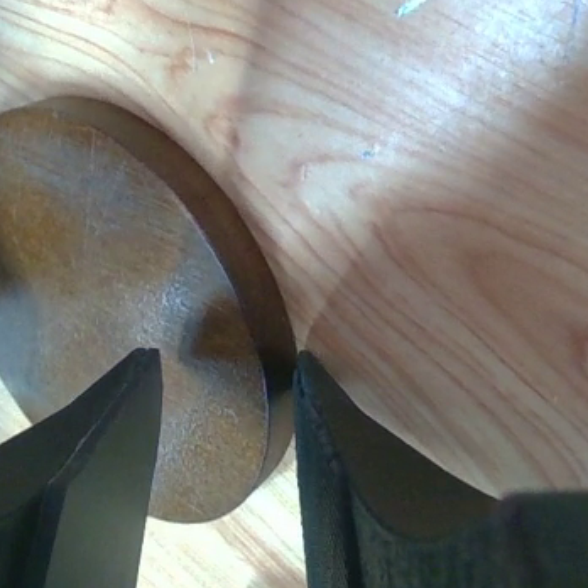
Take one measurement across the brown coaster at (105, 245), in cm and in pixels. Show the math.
Real size ~ 10.3 cm
Edges: (15, 110), (239, 504)
Size in the image = sqrt((239 - 15)**2 + (504 - 110)**2) = 453 px
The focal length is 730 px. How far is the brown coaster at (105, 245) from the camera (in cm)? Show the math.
Distance = focal length * real size / size in the image = 730 * 10.3 / 453 = 16.6 cm
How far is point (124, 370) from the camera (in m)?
0.125
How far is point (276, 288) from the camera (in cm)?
14.6
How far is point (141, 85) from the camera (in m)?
0.148
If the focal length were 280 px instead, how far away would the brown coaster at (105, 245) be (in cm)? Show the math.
Distance = focal length * real size / size in the image = 280 * 10.3 / 453 = 6.4 cm
